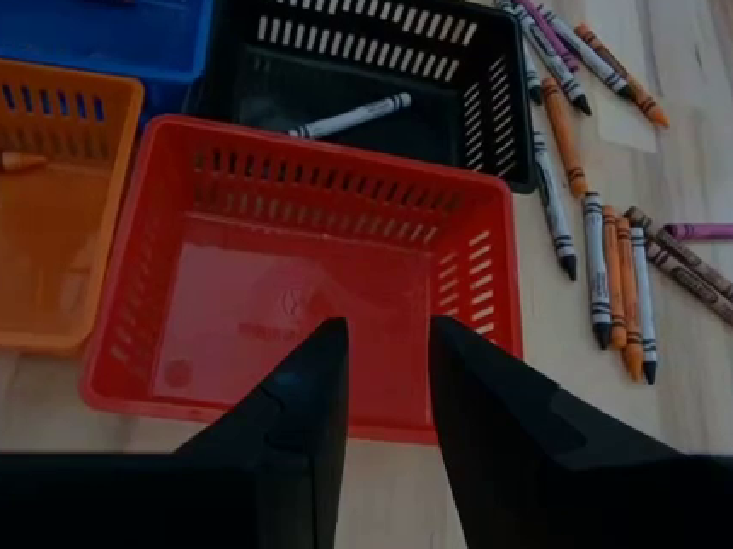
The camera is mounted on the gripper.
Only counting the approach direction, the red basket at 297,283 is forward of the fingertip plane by 14 centimetres.
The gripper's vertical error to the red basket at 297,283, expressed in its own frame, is 5 centimetres down.
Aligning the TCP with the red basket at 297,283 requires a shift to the left.
